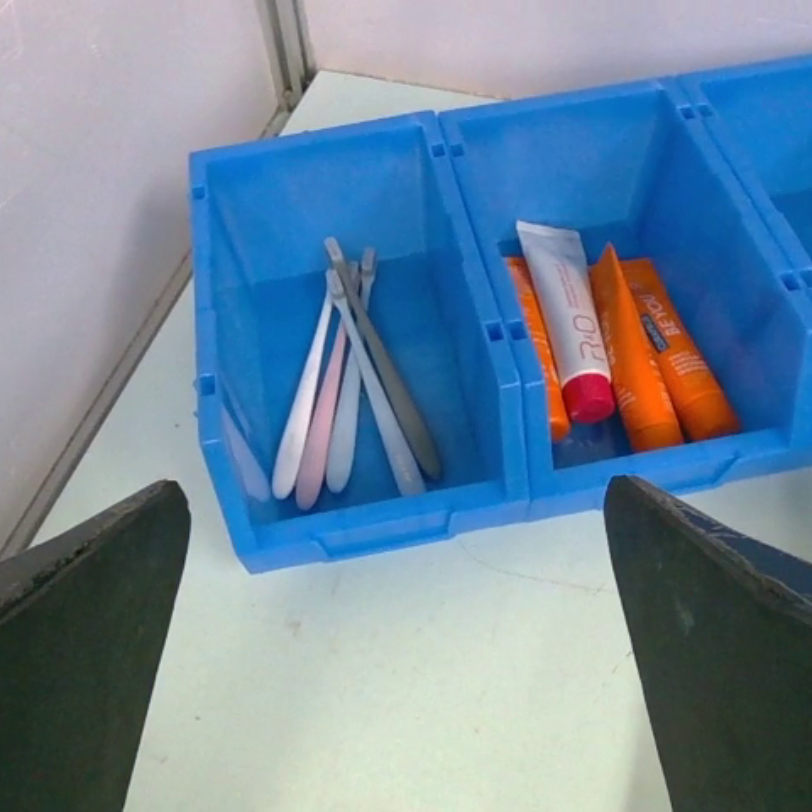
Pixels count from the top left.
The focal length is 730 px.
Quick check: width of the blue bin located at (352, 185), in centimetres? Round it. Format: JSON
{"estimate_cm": 15}
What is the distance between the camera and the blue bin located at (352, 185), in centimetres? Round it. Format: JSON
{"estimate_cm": 48}
